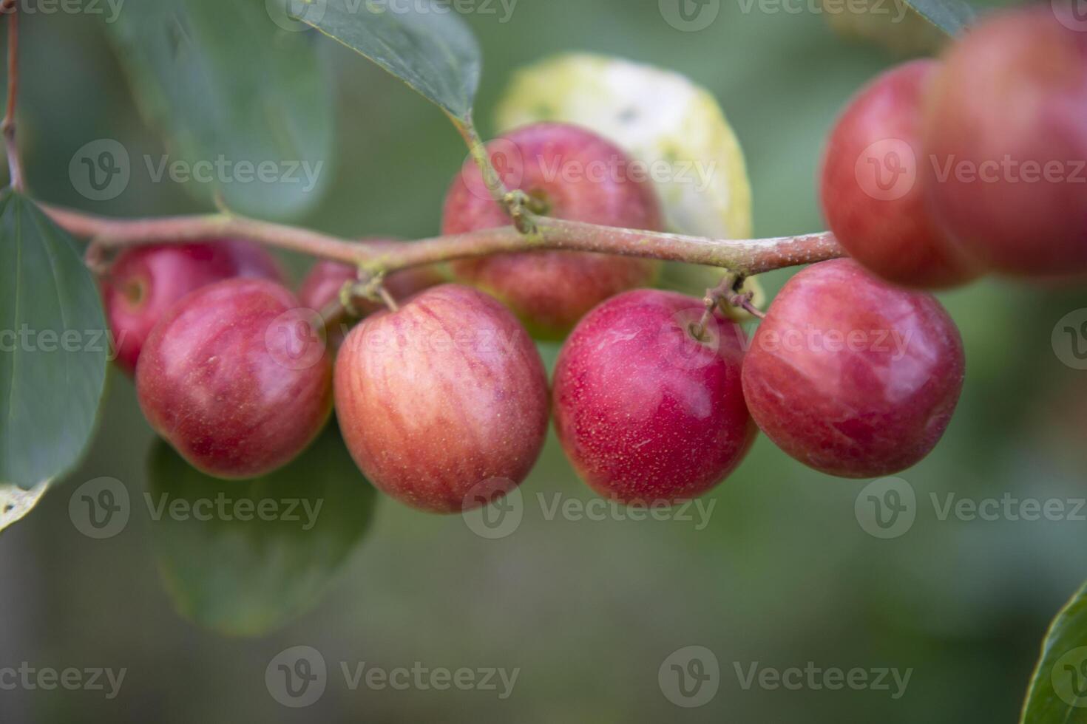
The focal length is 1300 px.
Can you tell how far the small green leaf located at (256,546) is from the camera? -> ~18.6 centimetres
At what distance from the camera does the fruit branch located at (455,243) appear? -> ~16.2 centimetres
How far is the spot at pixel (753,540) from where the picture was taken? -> ~27.2 centimetres
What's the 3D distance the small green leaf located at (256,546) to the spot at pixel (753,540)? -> ~12.2 centimetres
